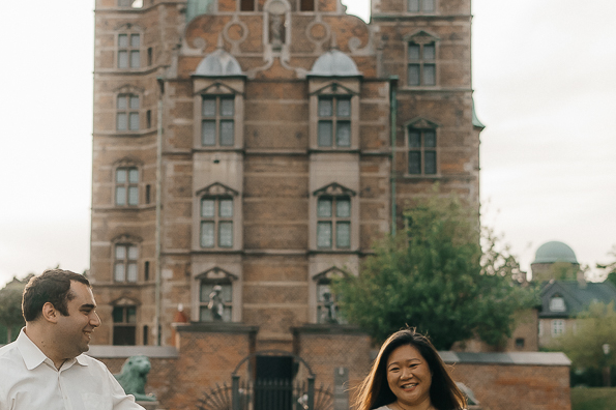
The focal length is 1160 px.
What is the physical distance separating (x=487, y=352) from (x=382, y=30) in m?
11.6

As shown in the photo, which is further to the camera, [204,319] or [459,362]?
[204,319]

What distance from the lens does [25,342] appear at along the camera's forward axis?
441 cm

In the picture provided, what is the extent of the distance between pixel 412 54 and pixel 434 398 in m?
31.5

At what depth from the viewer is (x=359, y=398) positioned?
5066 mm

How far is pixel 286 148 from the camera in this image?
33656 millimetres

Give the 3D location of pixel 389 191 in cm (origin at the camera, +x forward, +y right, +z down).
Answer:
(3358, 238, -41)

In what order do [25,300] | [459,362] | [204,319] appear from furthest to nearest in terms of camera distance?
[204,319]
[459,362]
[25,300]

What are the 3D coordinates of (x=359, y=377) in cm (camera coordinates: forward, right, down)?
(2862, 128, 425)

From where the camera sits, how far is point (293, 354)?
103 feet

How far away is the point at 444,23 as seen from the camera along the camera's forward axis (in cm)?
3583

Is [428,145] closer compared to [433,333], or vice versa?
[433,333]

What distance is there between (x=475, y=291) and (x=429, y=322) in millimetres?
1469

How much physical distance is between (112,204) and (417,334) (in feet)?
108

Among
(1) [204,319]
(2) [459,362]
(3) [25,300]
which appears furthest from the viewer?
(1) [204,319]

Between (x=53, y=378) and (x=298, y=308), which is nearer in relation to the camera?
(x=53, y=378)

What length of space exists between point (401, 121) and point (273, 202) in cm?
497

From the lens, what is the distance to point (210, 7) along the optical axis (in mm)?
37040

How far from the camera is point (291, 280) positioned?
33.2 meters

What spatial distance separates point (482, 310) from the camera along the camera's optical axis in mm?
28974

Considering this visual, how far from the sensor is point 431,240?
29254 mm

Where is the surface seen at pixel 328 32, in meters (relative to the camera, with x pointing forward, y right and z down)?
(34.29, 0.62, -5.12)

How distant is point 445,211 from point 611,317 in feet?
97.7
